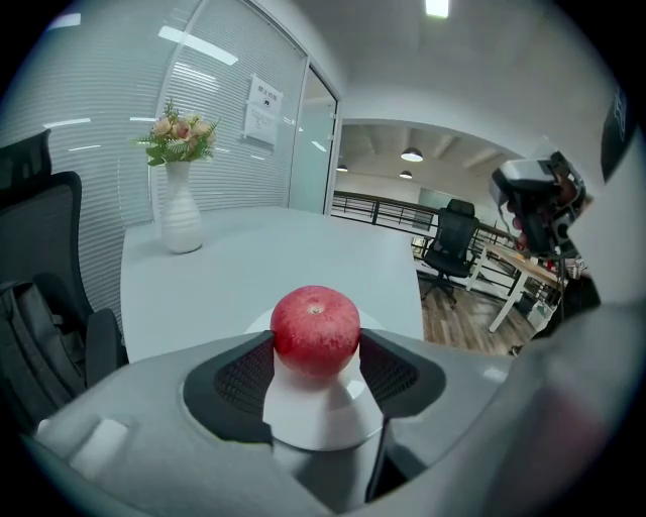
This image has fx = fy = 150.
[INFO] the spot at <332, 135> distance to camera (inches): 77.4
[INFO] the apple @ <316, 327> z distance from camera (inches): 3.3
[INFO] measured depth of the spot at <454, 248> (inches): 60.7
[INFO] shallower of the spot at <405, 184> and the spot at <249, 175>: spot at <249, 175>
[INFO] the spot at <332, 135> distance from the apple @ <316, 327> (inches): 105.0
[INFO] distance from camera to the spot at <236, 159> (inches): 32.3
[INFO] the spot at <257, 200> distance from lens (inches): 43.3
